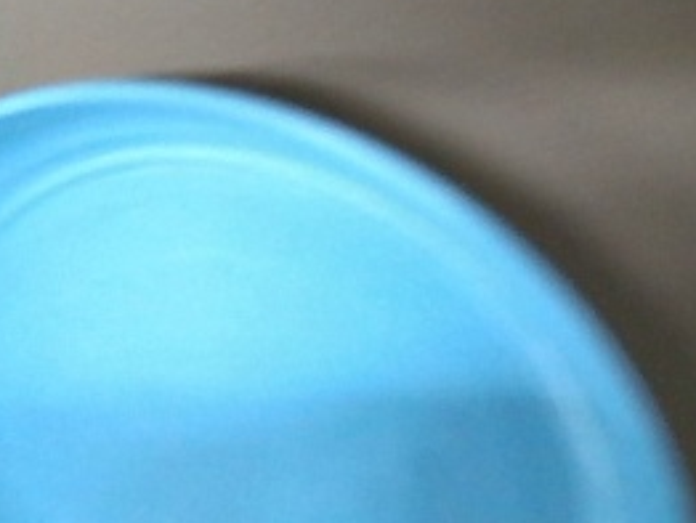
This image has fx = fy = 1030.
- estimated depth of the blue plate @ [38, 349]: 22.5 centimeters.
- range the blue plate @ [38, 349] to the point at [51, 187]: 4.1 centimeters.
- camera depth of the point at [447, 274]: 18.4 centimeters.
